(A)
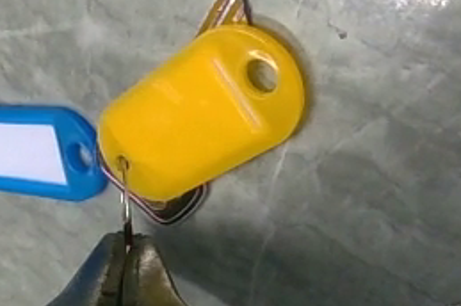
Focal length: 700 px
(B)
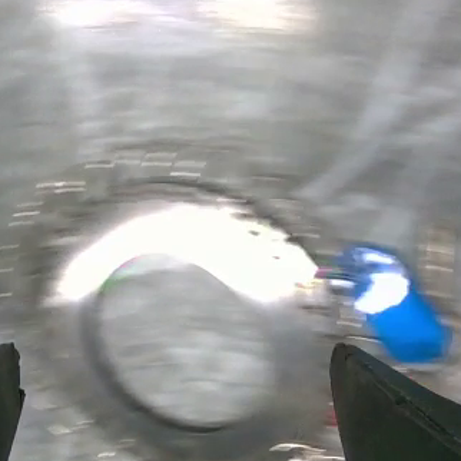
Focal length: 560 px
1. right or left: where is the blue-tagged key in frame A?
left
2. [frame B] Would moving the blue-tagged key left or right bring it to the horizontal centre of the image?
left
